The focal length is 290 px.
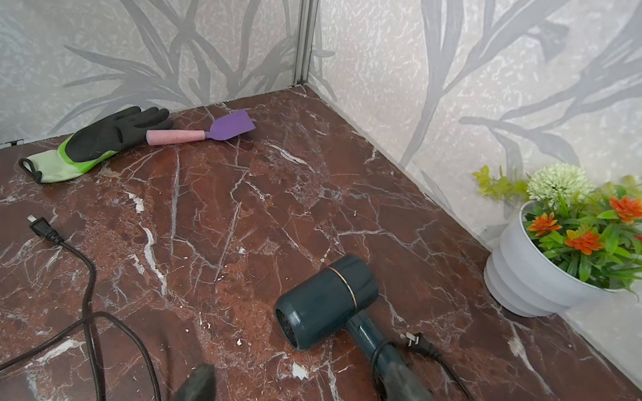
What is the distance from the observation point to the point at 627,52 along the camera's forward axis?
0.356m

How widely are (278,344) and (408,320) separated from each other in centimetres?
17.9

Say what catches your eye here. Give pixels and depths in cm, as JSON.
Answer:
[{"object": "flower pot", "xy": [521, 282], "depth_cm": 39.3}]

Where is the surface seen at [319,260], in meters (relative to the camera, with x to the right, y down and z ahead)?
(-0.004, 0.084, 0.435)

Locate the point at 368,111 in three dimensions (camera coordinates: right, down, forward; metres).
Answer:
(0.105, -0.190, 0.685)

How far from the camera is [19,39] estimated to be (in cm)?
46.2

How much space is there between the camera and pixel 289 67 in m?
0.802

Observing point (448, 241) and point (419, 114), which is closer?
point (448, 241)

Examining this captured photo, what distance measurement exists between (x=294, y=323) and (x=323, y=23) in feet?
2.164

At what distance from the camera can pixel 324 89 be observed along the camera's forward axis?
0.779 meters

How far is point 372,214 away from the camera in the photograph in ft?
1.695

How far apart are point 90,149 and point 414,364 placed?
0.585 m

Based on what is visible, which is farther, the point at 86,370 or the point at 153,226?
the point at 153,226

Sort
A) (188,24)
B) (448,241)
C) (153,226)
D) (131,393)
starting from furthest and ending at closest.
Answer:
(188,24)
(448,241)
(153,226)
(131,393)

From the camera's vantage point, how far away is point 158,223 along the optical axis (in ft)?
1.387

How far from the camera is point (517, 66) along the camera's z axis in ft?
1.441

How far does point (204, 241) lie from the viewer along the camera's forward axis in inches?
16.43

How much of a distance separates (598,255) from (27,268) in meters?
0.672
